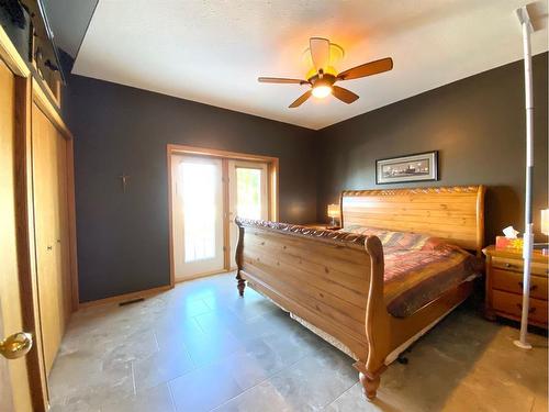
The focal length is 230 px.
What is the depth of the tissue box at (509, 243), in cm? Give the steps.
Edge pixels: (495, 241), (523, 244)
Actual size ≈ 28.3 cm
Size in the image = √((523 - 495)² + (244 - 241)²) = 28 px
Distance = focal length × actual size / size in the image = 230 × 28.3 / 28 = 232.5 cm
